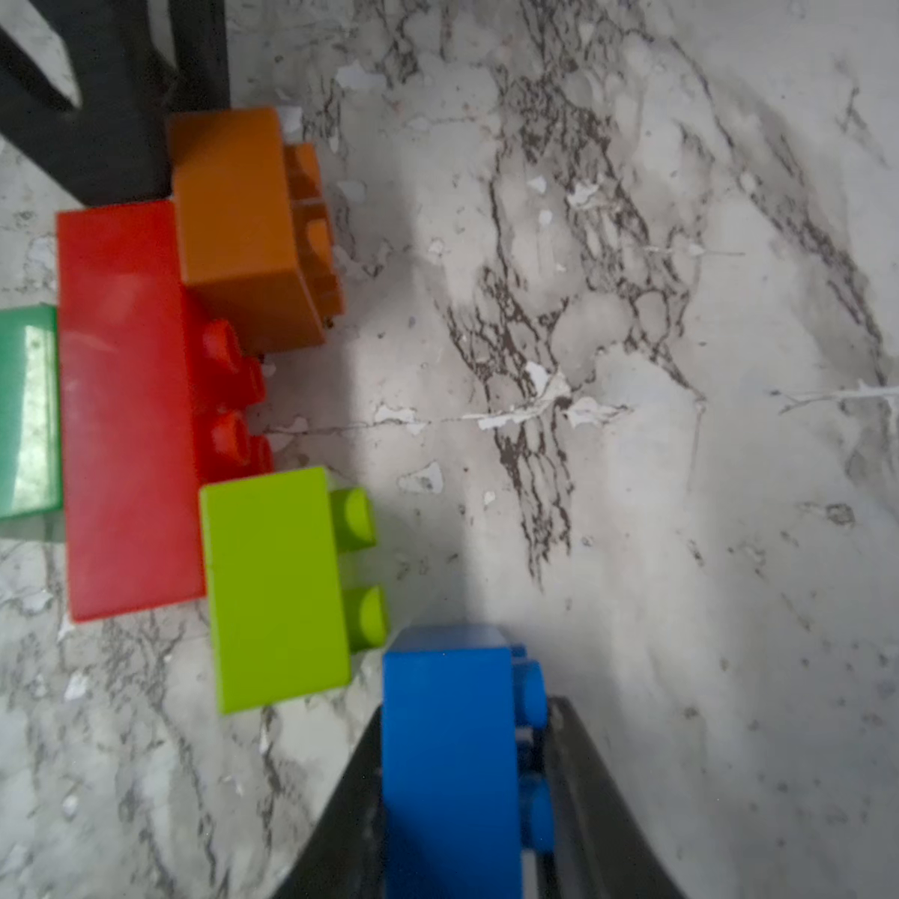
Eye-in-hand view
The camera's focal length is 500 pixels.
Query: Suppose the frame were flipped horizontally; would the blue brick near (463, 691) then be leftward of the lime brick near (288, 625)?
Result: yes
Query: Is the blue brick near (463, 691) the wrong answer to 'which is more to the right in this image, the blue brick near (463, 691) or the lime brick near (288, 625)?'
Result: no
